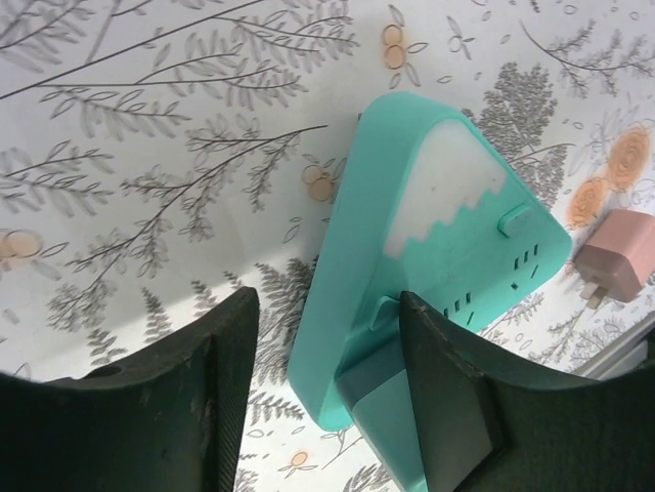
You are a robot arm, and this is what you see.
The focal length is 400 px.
- what depth is pixel <331, 99> at
Use centimetres.
= 15.7
- Is distance camera to pixel <409, 96> smaller than 6.4 centimetres?
= No.
- Is pixel <84, 259> in excess of 28 centimetres from the lens?
= No.
